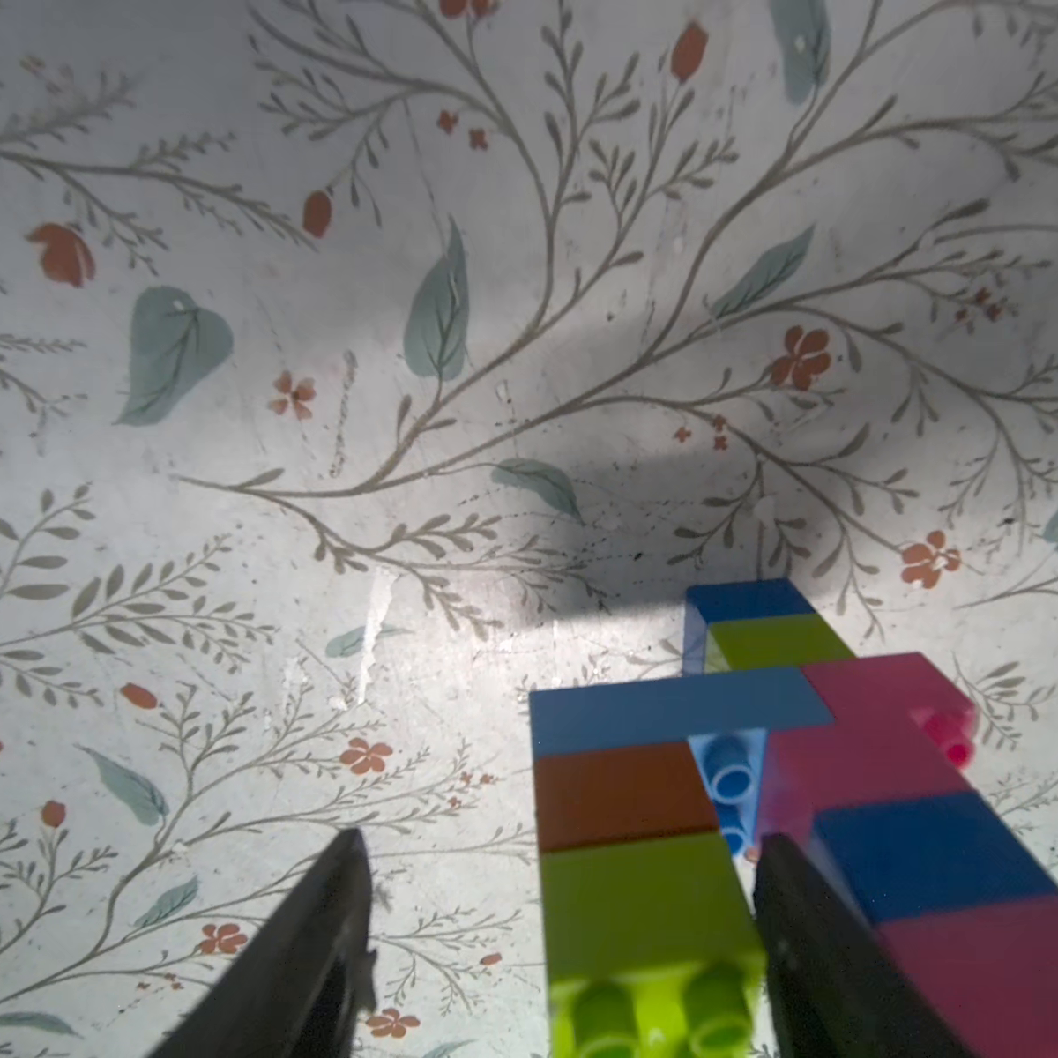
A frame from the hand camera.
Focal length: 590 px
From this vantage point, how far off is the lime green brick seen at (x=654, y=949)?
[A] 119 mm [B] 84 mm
B
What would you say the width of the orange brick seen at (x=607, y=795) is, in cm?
1.6 cm
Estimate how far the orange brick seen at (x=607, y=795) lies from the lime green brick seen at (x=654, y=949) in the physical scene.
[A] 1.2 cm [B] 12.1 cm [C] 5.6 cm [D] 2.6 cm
D
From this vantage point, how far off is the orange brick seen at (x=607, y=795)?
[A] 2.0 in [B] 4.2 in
B
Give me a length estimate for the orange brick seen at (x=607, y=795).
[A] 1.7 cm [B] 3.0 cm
B
